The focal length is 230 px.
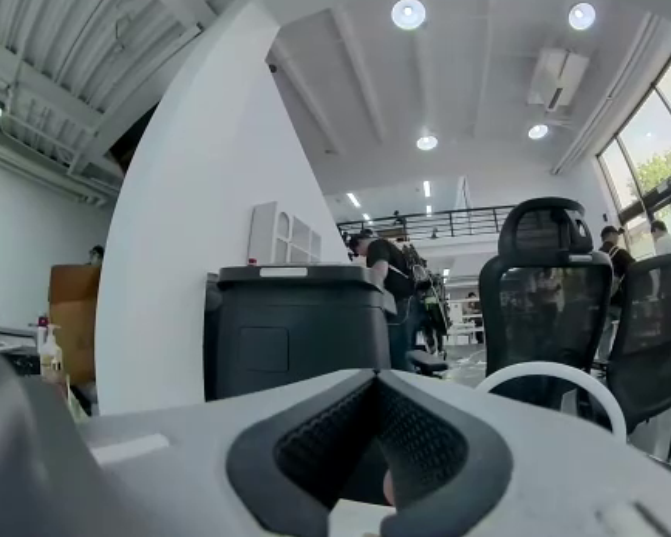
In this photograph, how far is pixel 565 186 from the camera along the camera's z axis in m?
3.920

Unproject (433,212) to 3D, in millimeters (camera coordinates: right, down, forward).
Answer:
(2470, -1429, 5458)

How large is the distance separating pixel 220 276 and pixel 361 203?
5.983 metres

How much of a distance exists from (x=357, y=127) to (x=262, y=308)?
5948mm

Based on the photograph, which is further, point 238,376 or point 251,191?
point 251,191

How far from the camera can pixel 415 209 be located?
19.287ft

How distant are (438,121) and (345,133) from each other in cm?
239.2

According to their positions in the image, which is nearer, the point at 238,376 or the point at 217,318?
the point at 238,376

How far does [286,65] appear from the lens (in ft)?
12.543

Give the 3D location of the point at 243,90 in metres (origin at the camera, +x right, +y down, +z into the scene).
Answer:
(-0.382, -0.666, 0.756)

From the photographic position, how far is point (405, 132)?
513.0 centimetres

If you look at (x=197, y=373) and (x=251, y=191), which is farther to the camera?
(x=251, y=191)

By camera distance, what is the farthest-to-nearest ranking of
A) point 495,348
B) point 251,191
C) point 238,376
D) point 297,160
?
point 297,160, point 251,191, point 238,376, point 495,348

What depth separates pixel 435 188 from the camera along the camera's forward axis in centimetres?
549.9

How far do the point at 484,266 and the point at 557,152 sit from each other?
6832mm

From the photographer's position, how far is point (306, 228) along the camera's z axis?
256.4 centimetres

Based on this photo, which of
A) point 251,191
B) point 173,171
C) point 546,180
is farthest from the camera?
point 546,180

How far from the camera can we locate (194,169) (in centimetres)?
61.4

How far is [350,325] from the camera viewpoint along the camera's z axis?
63.7cm

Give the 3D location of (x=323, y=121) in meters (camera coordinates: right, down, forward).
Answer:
(-0.401, -3.580, 5.185)

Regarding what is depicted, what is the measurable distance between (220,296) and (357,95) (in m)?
5.430

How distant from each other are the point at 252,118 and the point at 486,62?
4.339 m

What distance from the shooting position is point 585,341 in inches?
16.41
